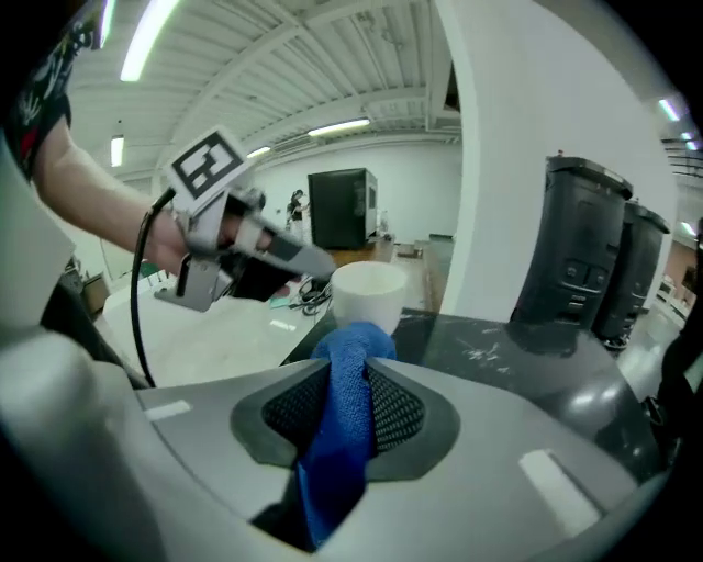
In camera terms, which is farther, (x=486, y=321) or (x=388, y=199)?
(x=388, y=199)

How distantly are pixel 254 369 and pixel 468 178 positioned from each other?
1848mm

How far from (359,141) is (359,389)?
436.1cm

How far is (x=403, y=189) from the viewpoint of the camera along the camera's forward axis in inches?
139.72

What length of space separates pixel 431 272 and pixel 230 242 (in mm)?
2017

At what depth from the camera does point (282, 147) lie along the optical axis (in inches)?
133.16

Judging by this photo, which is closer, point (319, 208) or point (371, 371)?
point (371, 371)

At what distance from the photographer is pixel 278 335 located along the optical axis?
5.120 feet

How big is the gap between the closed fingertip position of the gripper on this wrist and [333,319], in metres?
0.133

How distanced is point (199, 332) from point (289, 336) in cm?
121.3

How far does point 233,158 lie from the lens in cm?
9.8

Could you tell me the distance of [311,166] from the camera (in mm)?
3901

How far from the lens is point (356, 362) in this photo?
0.098 meters

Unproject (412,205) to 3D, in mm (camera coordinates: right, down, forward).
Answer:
(1474, -1728, 3651)

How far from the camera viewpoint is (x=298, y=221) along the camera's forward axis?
3.775 m

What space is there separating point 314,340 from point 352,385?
0.120 m

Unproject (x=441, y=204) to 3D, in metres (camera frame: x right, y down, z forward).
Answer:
(2.127, -1.730, 3.448)

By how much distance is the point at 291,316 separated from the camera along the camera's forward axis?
1808 mm

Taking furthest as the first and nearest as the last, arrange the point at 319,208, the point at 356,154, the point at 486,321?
the point at 356,154, the point at 319,208, the point at 486,321

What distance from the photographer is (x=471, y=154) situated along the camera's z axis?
0.406 metres

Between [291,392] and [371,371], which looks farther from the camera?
[371,371]

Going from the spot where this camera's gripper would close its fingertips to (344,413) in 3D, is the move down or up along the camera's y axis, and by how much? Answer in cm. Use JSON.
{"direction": "down", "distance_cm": 2.8}

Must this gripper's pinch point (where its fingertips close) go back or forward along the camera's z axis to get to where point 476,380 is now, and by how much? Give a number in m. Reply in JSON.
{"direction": "forward", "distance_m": 0.026}

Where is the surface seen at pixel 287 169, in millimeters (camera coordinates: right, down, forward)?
(-1831, -3126, 4112)

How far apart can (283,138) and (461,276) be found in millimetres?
4702

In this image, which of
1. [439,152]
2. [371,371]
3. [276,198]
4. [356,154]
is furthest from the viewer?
[276,198]

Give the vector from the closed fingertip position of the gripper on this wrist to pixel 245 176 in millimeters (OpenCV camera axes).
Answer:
(-82, -140, 7)
